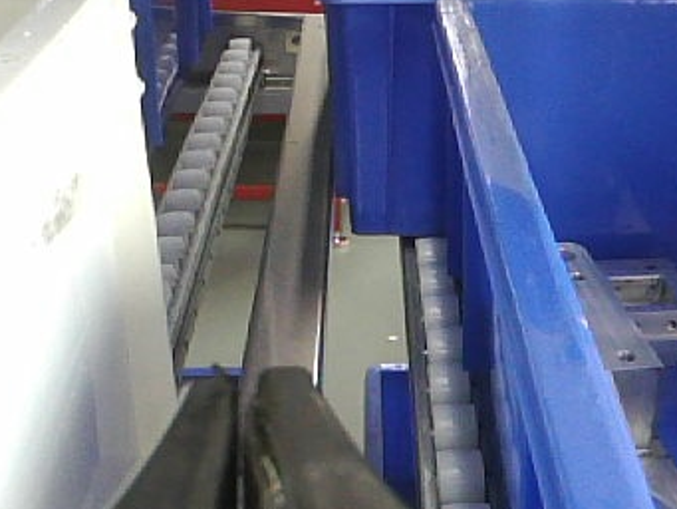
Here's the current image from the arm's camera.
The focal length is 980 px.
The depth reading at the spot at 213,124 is 820 mm.
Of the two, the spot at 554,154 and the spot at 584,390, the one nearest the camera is the spot at 584,390.
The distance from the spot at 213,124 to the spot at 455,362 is 392 mm.
